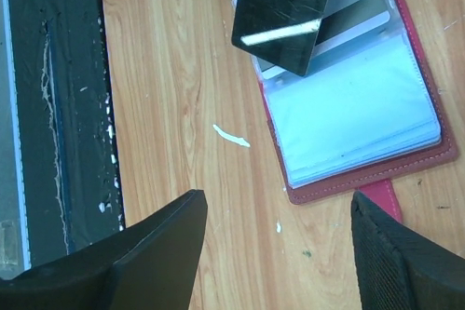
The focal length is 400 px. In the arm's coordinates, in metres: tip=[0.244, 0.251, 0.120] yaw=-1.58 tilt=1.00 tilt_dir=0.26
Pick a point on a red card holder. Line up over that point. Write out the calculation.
Red card holder: at (404, 164)
Where the gripper would land: (347, 191)
Offset right in the image ~ 0.035 m
Offset up in the image ~ 0.015 m
Image right, in the arm's axes = (cos(yaw), sin(yaw)) = (cos(-1.58), sin(-1.58)) = (-0.009, -1.000)
Image up, in the arm's axes = (-sin(yaw), cos(yaw)) = (1.000, -0.009)
Move = offset right * image right + offset up * image up = 0.035 * (-0.009, -1.000) + 0.015 * (1.000, -0.009) = (0.015, -0.035) m
Goal = tip + move = (0.244, 0.251) + (0.015, -0.035) = (0.259, 0.216) m
Length of the move = sqrt(0.015**2 + (-0.035)**2) = 0.038 m
Lined up before moving (within 0.02 m)? 0.038 >= 0.02, so no
